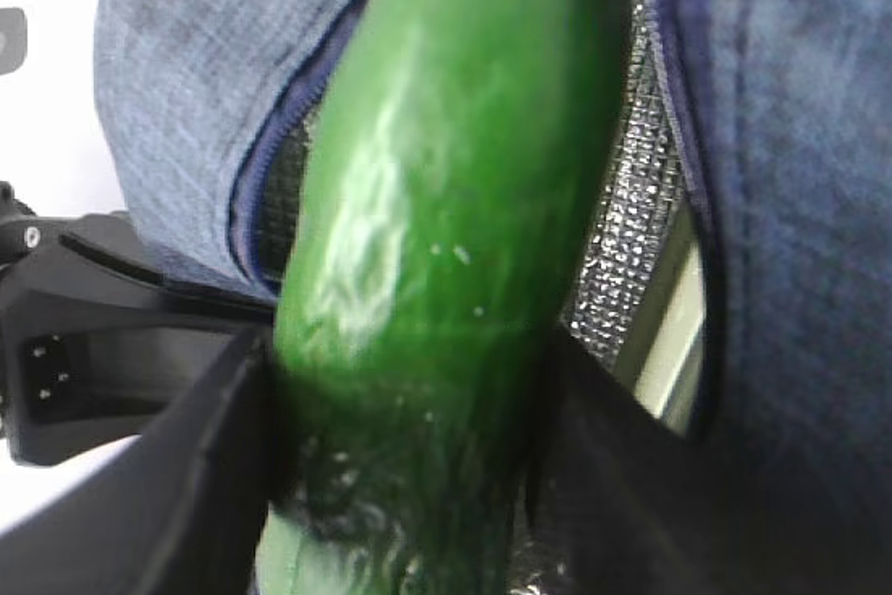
In the wrist camera's image, what's the vertical gap between the cucumber at (450, 177) and the gripper's pointing direction? Tell me briefly.
Moving 41 millimetres up aligns it.
distance left right from fingers to the cucumber at (450, 177)? Tell me briefly.
It comes to 6 millimetres right.
How far away does the cucumber at (450, 177) sit from the point where this was shot? Tell me briefly.
The depth is 87 millimetres.
